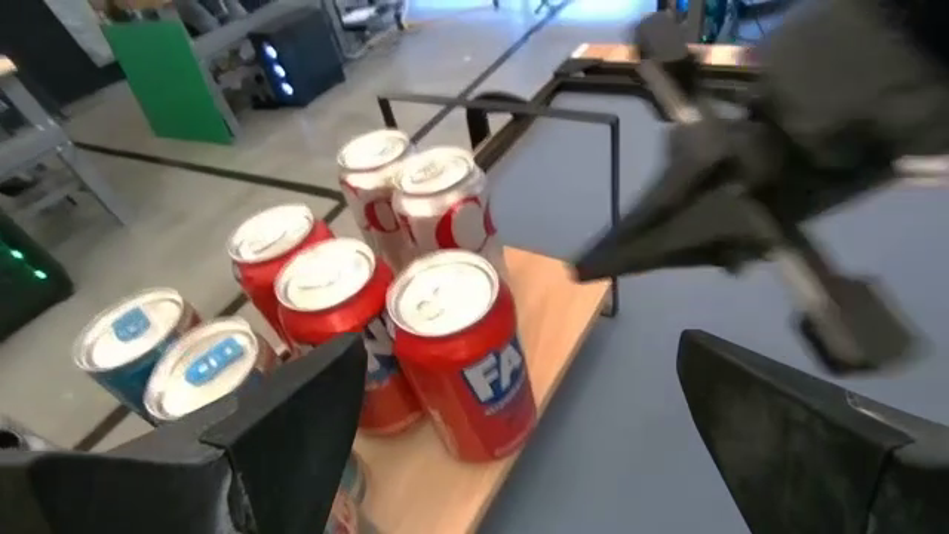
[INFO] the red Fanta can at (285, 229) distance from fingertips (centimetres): 24.5
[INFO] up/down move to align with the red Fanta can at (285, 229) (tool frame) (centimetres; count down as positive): 2.3
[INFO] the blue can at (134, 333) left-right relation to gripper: left
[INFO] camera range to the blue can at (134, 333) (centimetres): 23.6
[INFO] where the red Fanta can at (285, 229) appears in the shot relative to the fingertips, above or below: above
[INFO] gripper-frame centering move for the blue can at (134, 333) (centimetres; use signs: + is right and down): [-18.1, 5.3]
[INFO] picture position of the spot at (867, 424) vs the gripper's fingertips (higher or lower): lower
